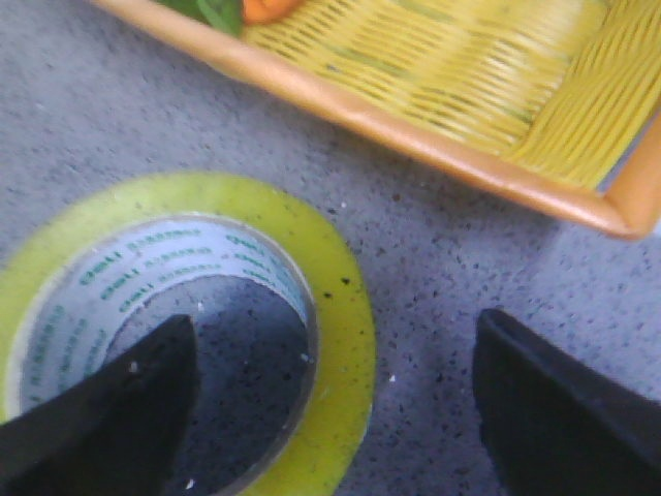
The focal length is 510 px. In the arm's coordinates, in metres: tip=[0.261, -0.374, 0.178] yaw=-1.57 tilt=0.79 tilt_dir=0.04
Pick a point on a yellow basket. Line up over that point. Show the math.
Yellow basket: pixel (522, 97)
Spot straight below the gripper: (329, 377)
Error right in the image ≈ 0.076 m
Error up in the image ≈ 0.119 m
Image right, in the arm's axes = (cos(yaw), sin(yaw)) = (cos(-1.57), sin(-1.57)) = (0.001, -1.000)
Image up, in the arm's axes = (-sin(yaw), cos(yaw)) = (1.000, 0.001)
Move = error right × image right + error up × image up = 0.076 × (0.001, -1.000) + 0.119 × (1.000, 0.001) = (0.119, -0.076) m
New position = tip + move = (0.261, -0.374) + (0.119, -0.076) = (0.380, -0.450) m
Length of the move = √(0.119² + (-0.076)²) = 0.141 m
Lined up already (within 0.02 m)? 0.141 ≥ 0.02, so no
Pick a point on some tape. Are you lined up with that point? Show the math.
Tape: pixel (155, 233)
Spot straight below the gripper: (329, 377)
Error right in the image ≈ -0.054 m
Error up in the image ≈ 0.044 m
Image right, in the arm's axes = (cos(yaw), sin(yaw)) = (cos(-1.57), sin(-1.57)) = (0.001, -1.000)
Image up, in the arm's axes = (-sin(yaw), cos(yaw)) = (1.000, 0.001)
Move = error right × image right + error up × image up = -0.054 × (0.001, -1.000) + 0.044 × (1.000, 0.001) = (0.044, 0.054) m
New position = tip + move = (0.261, -0.374) + (0.044, 0.054) = (0.305, -0.320) m
Length of the move = √(0.044² + 0.054²) = 0.070 m
Lined up (within 0.02 m)? 0.070 ≥ 0.02, so no
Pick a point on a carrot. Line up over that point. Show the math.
Carrot: pixel (255, 14)
Spot straight below the gripper: (329, 377)
Error right in the image ≈ -0.036 m
Error up in the image ≈ 0.163 m
Image right, in the arm's axes = (cos(yaw), sin(yaw)) = (cos(-1.57), sin(-1.57)) = (0.001, -1.000)
Image up, in the arm's axes = (-sin(yaw), cos(yaw)) = (1.000, 0.001)
Move = error right × image right + error up × image up = -0.036 × (0.001, -1.000) + 0.163 × (1.000, 0.001) = (0.163, 0.036) m
New position = tip + move = (0.261, -0.374) + (0.163, 0.036) = (0.424, -0.338) m
Length of the move = √(0.163² + 0.036²) = 0.167 m
Lined up already (within 0.02 m)? 0.167 ≥ 0.02, so no
